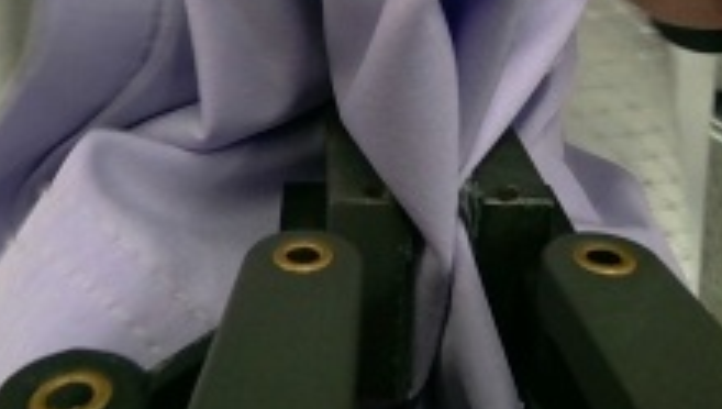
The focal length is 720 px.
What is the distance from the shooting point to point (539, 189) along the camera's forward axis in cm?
8.2

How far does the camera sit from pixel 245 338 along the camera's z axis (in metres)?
0.064

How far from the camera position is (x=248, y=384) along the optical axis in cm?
5.9

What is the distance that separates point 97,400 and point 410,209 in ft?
0.124

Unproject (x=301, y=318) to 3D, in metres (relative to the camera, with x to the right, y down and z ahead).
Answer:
(-0.006, 0.010, 0.067)

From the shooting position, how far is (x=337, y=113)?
9.6 centimetres

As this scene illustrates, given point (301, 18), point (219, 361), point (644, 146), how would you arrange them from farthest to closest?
point (644, 146) > point (301, 18) > point (219, 361)

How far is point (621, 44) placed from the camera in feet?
0.730

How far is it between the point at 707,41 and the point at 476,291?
0.108 metres

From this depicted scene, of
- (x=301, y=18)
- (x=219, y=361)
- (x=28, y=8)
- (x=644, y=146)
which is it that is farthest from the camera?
(x=644, y=146)

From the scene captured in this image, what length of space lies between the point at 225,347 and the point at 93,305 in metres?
0.032

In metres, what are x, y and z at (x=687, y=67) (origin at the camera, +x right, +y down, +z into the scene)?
(0.104, -0.044, 0.229)

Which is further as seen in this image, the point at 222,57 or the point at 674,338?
the point at 222,57

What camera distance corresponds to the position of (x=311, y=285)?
7.1cm

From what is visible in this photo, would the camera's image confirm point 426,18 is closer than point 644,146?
Yes

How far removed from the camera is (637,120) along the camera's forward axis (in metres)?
0.212

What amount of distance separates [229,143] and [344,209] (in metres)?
0.031

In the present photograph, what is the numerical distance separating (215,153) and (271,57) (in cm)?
1.6

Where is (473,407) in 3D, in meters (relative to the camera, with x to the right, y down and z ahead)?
(0.011, 0.020, 0.075)

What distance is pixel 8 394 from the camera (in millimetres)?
61

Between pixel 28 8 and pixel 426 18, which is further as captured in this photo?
pixel 28 8

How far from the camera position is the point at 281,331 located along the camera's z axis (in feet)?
0.214
